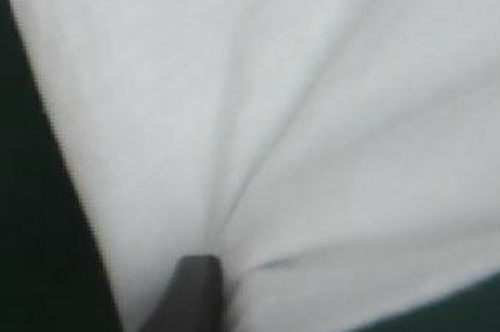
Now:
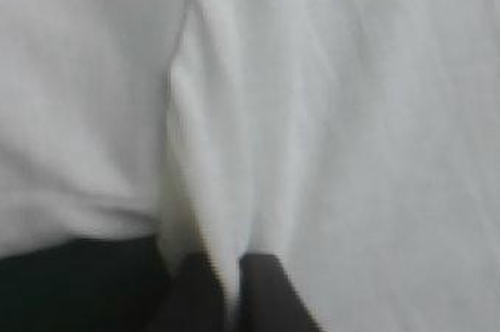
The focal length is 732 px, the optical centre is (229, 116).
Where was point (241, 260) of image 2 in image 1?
moved
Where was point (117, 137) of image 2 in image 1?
out of view
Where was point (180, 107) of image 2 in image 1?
out of view
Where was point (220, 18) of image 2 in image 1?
out of view
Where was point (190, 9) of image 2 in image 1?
out of view
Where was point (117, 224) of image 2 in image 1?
out of view
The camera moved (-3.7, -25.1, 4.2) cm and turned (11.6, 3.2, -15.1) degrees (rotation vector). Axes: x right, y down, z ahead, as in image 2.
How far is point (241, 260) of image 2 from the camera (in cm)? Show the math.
Same point in image 1: it moved, so can't triangulate
Depth by eye ≈ 11.5 cm
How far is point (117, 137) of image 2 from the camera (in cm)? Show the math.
Same point in image 1: out of view, so can't triangulate
Depth by eye ≈ 12.1 cm
